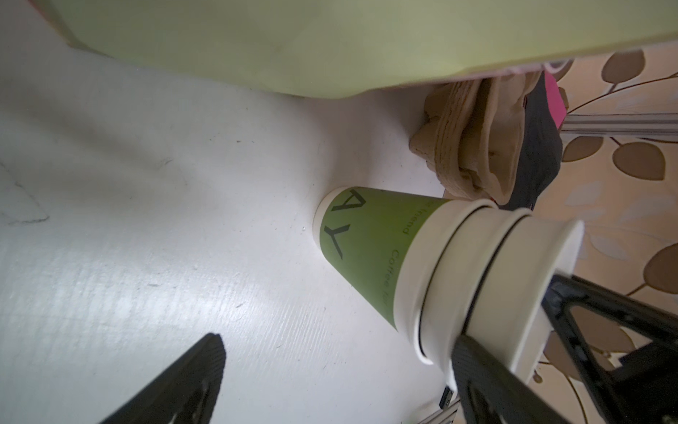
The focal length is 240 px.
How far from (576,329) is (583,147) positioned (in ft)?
2.41

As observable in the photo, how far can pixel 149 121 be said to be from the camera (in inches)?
4.69

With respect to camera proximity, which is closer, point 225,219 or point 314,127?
point 225,219

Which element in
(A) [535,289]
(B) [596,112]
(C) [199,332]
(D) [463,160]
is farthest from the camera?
(B) [596,112]

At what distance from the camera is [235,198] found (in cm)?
15.3

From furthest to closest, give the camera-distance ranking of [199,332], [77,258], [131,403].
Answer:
[199,332], [77,258], [131,403]

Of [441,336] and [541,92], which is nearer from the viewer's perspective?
[441,336]

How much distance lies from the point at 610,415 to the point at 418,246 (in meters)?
0.12

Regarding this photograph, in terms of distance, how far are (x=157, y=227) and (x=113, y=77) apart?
68mm

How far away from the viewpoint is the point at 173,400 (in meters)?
0.07

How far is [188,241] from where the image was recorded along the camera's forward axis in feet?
0.47

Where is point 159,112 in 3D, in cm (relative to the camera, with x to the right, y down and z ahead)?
(-8.9, -4.6, 12.0)

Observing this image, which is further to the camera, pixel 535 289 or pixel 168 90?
pixel 168 90

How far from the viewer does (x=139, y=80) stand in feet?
0.37

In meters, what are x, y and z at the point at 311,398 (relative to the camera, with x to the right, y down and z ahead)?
(-0.028, 0.180, 0.248)

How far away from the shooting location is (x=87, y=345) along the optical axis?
125mm

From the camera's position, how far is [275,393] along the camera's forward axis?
0.21m

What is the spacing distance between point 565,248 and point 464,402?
0.07 meters

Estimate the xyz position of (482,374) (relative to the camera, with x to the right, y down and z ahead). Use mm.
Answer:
(45, 47, 75)

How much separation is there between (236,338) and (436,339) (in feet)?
0.47

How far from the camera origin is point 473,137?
18.8 centimetres

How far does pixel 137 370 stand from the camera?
14.1 cm

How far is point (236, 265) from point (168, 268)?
0.126 feet
